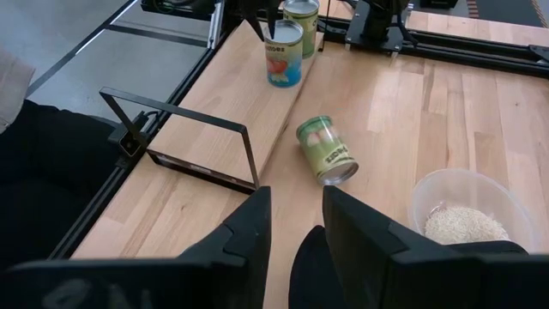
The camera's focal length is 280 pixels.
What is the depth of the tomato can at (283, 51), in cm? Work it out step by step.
Physical size ≈ 11.3 cm
Edges: (283, 20), (283, 87)
Size in the image = 87 − 20 = 67 px
Depth = focal length × physical size / size in the image = 280 × 11.3 / 67 = 47.2 cm
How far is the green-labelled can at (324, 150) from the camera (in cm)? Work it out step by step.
Physical size ≈ 11.2 cm
Edges: (307, 121), (342, 180)
Size in the image = √((342 − 307)² + (180 − 121)²) = 69 px
Depth = focal length × physical size / size in the image = 280 × 11.2 / 69 = 45.4 cm
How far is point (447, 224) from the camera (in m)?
0.400
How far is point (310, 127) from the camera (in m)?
0.447
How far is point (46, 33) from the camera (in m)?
2.160
